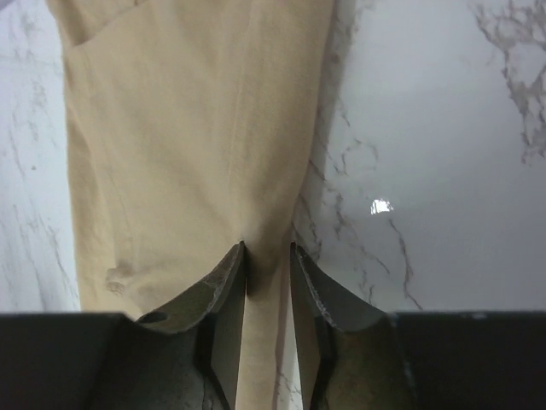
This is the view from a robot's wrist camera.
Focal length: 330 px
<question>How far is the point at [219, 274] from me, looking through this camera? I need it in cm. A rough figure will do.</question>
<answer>11 cm</answer>
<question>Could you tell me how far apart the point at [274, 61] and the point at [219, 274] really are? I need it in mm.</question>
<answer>88 mm</answer>
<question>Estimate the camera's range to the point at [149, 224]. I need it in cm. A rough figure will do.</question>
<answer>23 cm</answer>
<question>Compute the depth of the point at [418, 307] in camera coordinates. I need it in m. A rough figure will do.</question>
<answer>0.12 m</answer>
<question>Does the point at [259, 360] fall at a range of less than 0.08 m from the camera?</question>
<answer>No</answer>
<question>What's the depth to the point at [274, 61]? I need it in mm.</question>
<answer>136 mm</answer>
